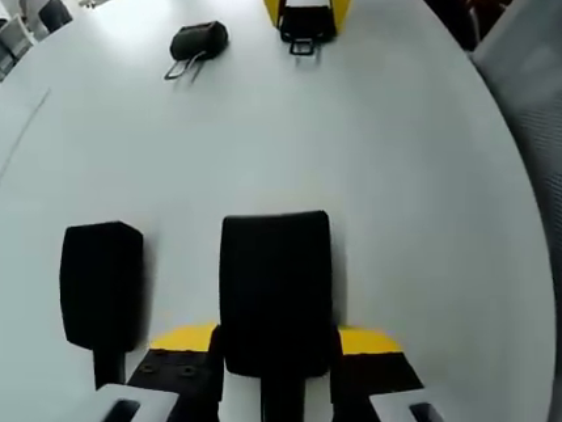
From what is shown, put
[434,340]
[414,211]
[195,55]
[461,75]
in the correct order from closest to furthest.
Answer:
1. [434,340]
2. [414,211]
3. [461,75]
4. [195,55]

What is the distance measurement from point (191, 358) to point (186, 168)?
0.129 meters

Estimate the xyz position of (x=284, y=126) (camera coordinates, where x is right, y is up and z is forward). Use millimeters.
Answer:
(3, 57, 181)

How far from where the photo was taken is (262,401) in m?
0.109

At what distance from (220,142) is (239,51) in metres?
0.113

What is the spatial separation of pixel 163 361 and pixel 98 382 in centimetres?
9.5

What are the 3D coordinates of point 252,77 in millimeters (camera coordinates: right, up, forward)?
(-23, 109, 208)

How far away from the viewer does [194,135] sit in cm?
18.8

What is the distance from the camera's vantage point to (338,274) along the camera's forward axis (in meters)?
0.137

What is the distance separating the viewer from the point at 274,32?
0.238 metres

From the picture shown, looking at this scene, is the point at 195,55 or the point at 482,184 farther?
the point at 195,55

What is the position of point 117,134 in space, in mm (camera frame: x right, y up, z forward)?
(-141, 64, 203)

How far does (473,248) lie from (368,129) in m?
0.102

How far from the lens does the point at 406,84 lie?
0.187 metres

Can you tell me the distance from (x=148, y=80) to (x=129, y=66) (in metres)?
0.062

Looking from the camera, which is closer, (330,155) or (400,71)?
(330,155)

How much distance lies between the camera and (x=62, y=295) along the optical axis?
0.383 feet

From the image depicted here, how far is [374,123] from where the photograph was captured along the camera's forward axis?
0.174 metres

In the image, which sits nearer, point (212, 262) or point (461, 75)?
point (212, 262)

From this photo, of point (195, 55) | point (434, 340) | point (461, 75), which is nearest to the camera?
point (434, 340)

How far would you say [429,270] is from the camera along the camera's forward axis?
0.131 meters

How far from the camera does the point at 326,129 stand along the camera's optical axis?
0.577ft

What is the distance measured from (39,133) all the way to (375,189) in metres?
0.369
